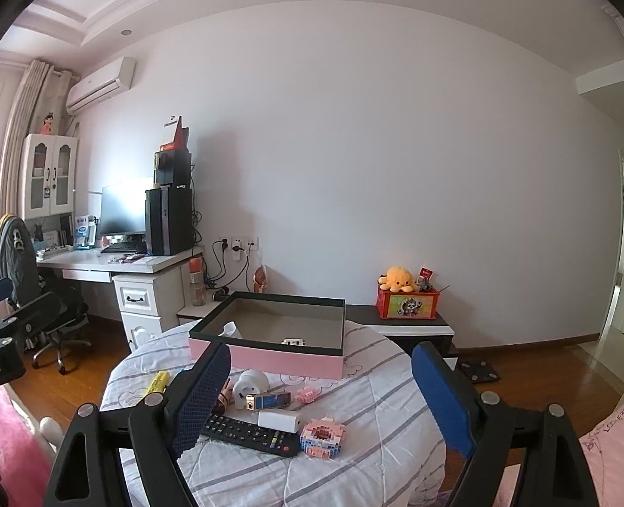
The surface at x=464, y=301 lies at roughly 154 cm from the camera.
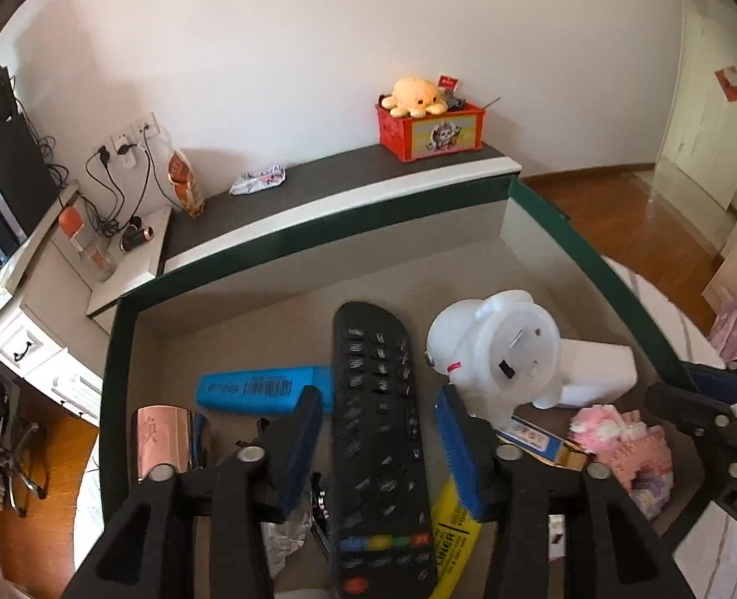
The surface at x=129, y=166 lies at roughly 74 cm from the camera.
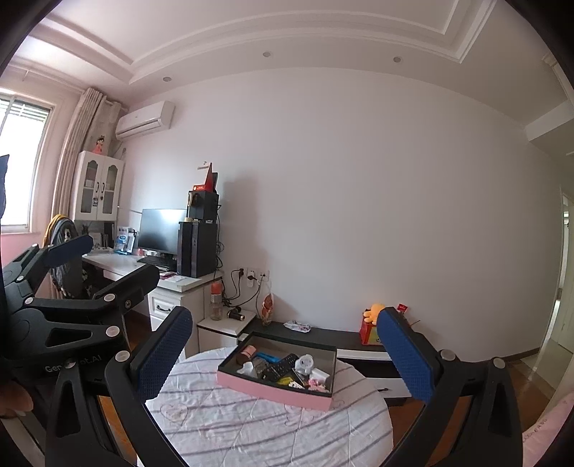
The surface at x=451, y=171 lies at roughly 131 cm from the camera.
